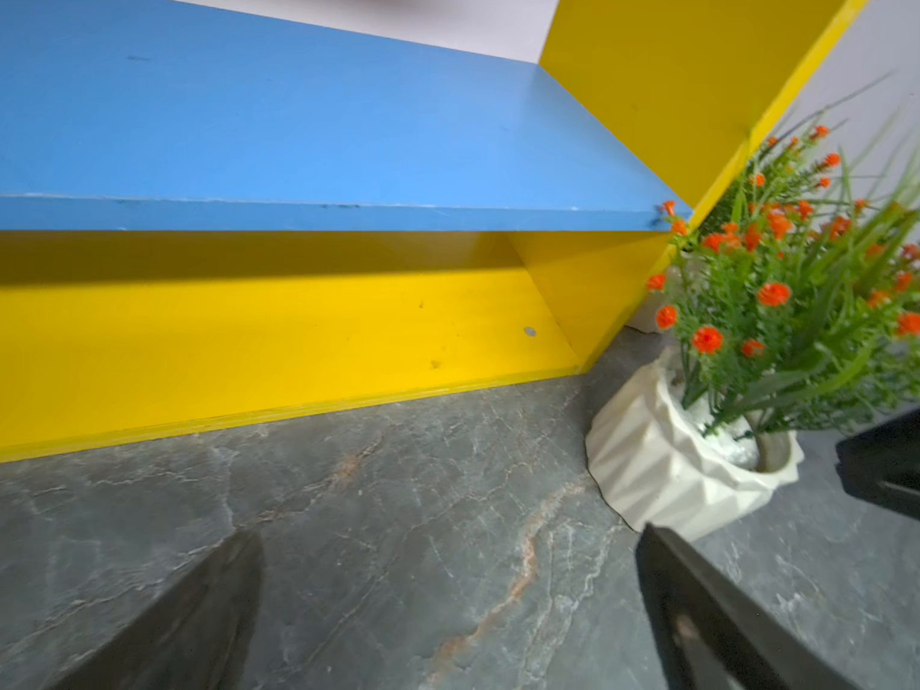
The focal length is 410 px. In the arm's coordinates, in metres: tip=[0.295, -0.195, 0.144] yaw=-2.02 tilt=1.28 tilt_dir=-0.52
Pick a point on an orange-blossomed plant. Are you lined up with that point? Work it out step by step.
Orange-blossomed plant: at (805, 295)
Where the gripper would land if it went straight down: (374, 656)
Offset right in the picture ≈ 0.164 m
Offset up in the picture ≈ 0.107 m
Picture right, in the arm's axes = (cos(yaw), sin(yaw)) = (cos(-2.02), sin(-2.02)) = (-0.434, -0.901)
Picture up, in the arm's axes = (-sin(yaw), cos(yaw)) = (0.901, -0.434)
Move = offset right · picture right + offset up · picture up = 0.164 · (-0.434, -0.901) + 0.107 · (0.901, -0.434) = (0.025, -0.194) m
New position = tip + move = (0.295, -0.195) + (0.025, -0.194) = (0.320, -0.389) m
Distance to move = √(0.025² + (-0.194)²) = 0.196 m
Lined up (within 0.02 m)? 0.196 ≥ 0.02, so no
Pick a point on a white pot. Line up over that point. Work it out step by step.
White pot: at (664, 477)
Where the gripper would land if it went straight down: (374, 656)
Offset right in the picture ≈ 0.139 m
Offset up in the picture ≈ 0.068 m
Picture right, in the arm's axes = (cos(yaw), sin(yaw)) = (cos(-2.02), sin(-2.02)) = (-0.434, -0.901)
Picture up, in the arm's axes = (-sin(yaw), cos(yaw)) = (0.901, -0.434)
Move = offset right · picture right + offset up · picture up = 0.139 · (-0.434, -0.901) + 0.068 · (0.901, -0.434) = (0.001, -0.155) m
New position = tip + move = (0.295, -0.195) + (0.001, -0.155) = (0.296, -0.350) m
Distance to move = √(0.001² + (-0.155)²) = 0.155 m
Already lined up (within 0.02 m)? 0.155 ≥ 0.02, so no
